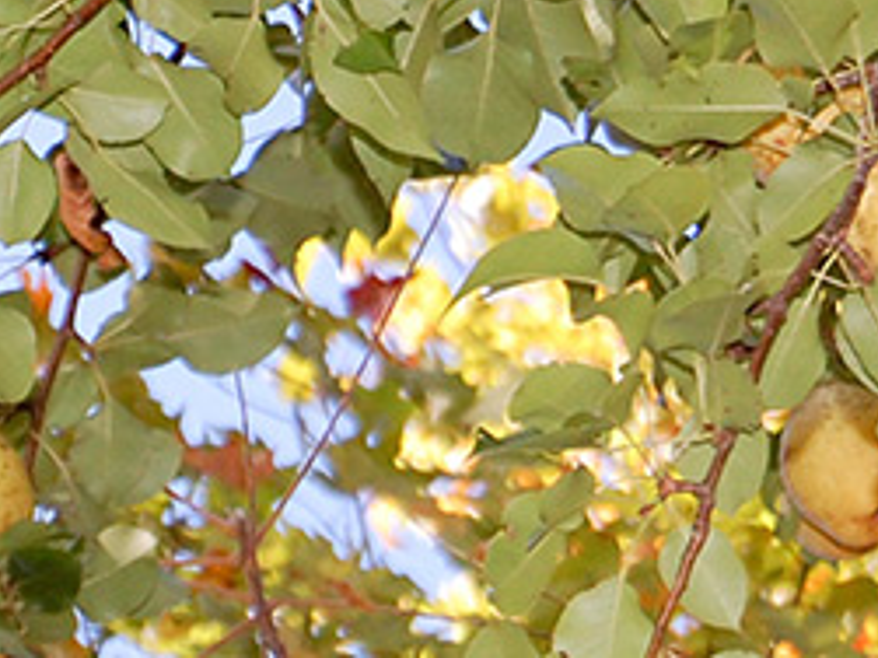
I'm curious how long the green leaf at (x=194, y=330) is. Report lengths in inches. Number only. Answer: 2.8
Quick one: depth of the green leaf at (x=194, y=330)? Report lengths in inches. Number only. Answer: 55.4
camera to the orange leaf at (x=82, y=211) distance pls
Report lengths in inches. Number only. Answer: 53.0
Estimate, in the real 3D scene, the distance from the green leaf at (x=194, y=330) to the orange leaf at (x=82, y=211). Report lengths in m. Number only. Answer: 0.086
